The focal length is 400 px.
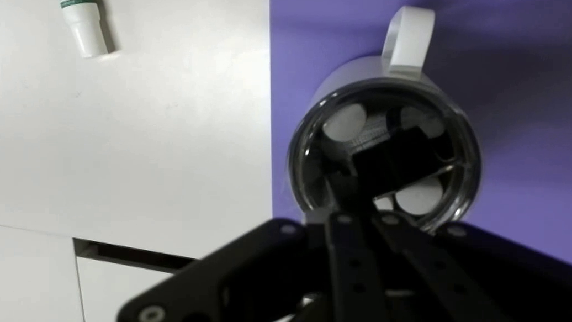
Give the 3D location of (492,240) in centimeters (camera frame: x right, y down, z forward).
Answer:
(5.9, 2.3, 11.9)

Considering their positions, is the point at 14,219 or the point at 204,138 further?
the point at 14,219

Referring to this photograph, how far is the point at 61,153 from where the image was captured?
330mm

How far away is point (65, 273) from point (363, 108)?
1.102 ft

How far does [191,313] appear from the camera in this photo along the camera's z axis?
8.7cm

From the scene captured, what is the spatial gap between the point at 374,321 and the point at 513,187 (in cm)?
23.8

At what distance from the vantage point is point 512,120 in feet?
0.850

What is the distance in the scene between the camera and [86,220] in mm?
350

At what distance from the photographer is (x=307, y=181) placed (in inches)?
7.55

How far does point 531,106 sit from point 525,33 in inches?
1.75

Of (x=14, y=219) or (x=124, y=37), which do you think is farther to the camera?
(x=14, y=219)

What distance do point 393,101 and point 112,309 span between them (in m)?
0.339

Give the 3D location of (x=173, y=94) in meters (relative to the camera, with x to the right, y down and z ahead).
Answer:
(-0.083, -0.049, 0.295)

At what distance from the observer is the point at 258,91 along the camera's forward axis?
283mm

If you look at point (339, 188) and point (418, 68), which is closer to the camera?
point (339, 188)

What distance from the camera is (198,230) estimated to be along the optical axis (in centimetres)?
33.4

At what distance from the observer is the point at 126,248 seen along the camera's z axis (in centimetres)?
36.2
